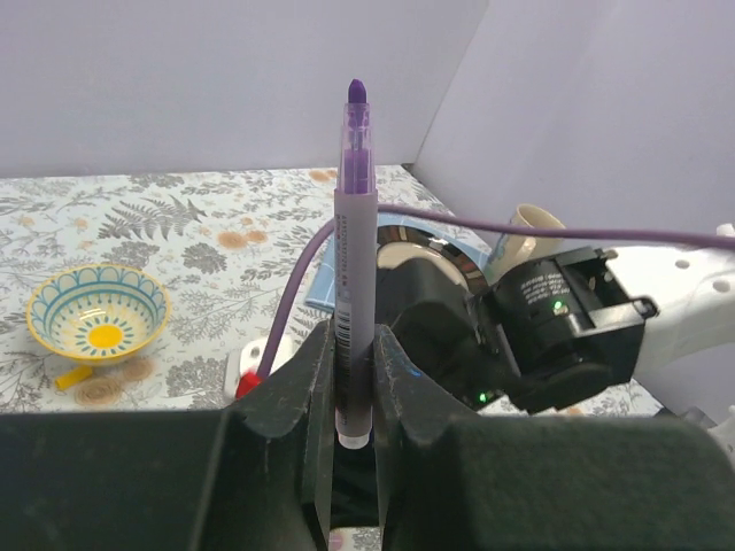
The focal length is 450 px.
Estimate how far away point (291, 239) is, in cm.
70.3
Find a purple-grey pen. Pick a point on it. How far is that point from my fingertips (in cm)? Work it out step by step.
Where the fingertips would meet: pixel (354, 334), depth ≈ 14.9 cm
Purple-grey pen: pixel (356, 195), depth ≈ 11.1 cm
Ahead = object depth - fingertip depth = 11.1 - 14.9 = -3.8 cm
Right of the fingertips ≈ 0.1 cm
Down from the fingertips ≈ -3.9 cm
Distance = √(ahead² + right² + down²) = √((-3.8)² + 0.1² + (-3.9)²) = 5.4 cm
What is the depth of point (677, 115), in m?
0.677
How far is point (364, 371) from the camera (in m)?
0.129
